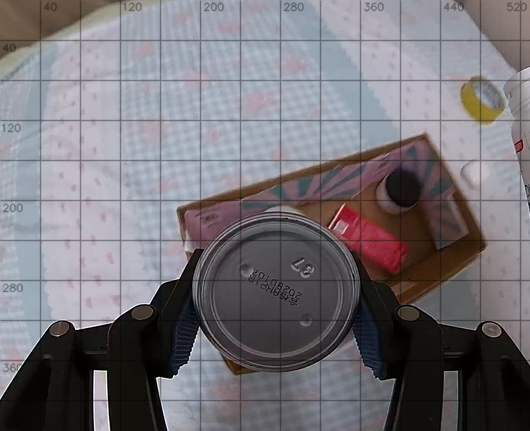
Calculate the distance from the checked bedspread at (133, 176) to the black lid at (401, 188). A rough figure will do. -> Around 38 cm.
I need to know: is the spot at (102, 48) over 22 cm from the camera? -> Yes.
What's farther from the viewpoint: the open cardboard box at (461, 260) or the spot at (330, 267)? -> The open cardboard box at (461, 260).
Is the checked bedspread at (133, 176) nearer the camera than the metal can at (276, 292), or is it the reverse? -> The metal can.
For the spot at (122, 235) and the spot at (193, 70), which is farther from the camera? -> The spot at (193, 70).
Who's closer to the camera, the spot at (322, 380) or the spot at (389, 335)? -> The spot at (389, 335).
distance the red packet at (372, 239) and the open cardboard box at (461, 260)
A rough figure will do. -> Around 12 cm.
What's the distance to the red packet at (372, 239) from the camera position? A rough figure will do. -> Around 35 cm.
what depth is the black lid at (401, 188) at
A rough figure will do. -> Around 36 cm.
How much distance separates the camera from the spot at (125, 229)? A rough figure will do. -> Around 38 cm.
